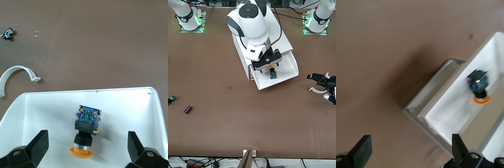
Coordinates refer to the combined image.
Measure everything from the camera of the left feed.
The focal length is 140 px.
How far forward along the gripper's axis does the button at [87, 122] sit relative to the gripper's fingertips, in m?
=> 0.053 m
